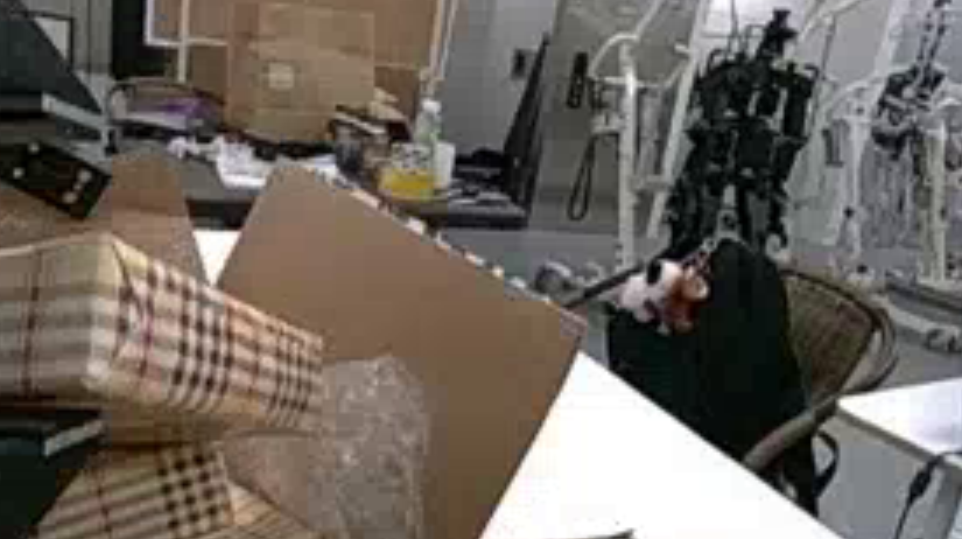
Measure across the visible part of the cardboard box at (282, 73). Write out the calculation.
Actual size ≈ 35.8 cm
Edge pixels: (229, 73), (372, 73)
Size in pixels = 372 - 229 = 143 px
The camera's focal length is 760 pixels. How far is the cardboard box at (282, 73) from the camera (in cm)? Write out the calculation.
Depth = focal length × actual size / size in pixels = 760 × 35.8 / 143 = 190.3 cm
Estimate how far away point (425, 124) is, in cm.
170.7
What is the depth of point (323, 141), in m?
1.906
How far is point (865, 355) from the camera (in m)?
1.294
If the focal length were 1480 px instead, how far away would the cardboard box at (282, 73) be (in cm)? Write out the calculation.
Depth = focal length × actual size / size in pixels = 1480 × 35.8 / 143 = 370.5 cm
